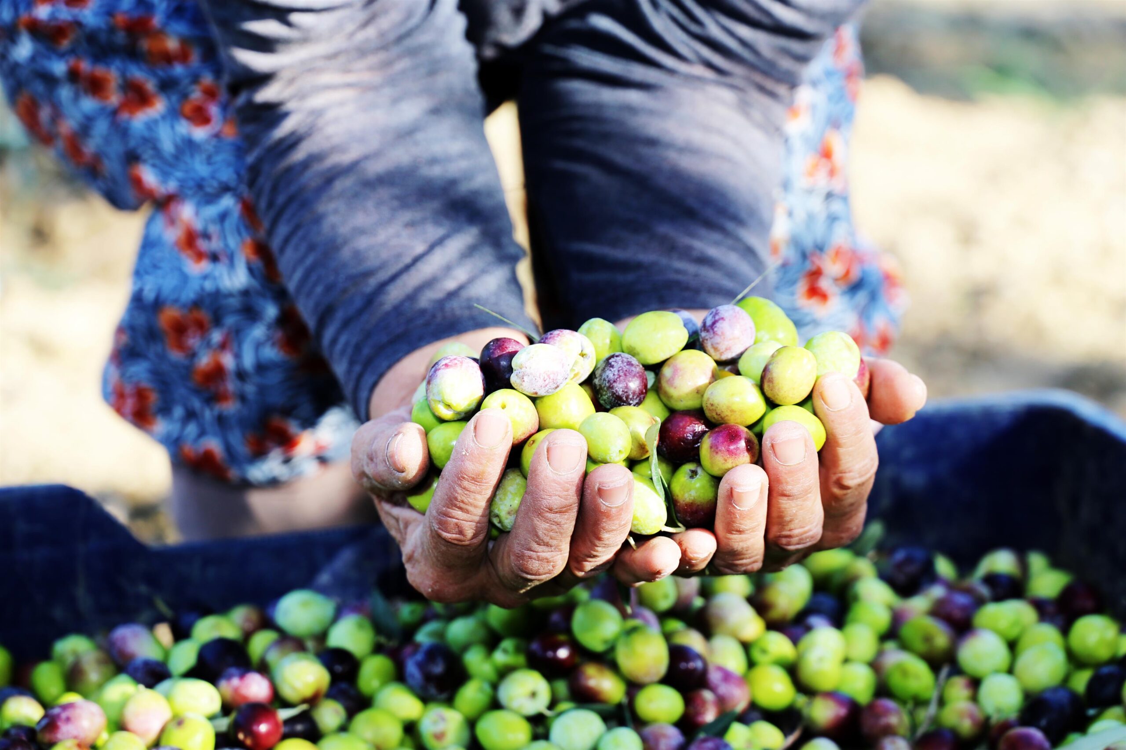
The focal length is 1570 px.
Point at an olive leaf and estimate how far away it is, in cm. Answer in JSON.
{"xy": [660, 480], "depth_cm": 49.6}
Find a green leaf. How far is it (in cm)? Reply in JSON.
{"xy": [652, 457], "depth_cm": 48.6}
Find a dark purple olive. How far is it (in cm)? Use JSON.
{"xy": [433, 671], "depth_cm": 60.1}
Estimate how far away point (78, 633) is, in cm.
63.9
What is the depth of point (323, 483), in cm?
75.7
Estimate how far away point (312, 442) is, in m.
0.739
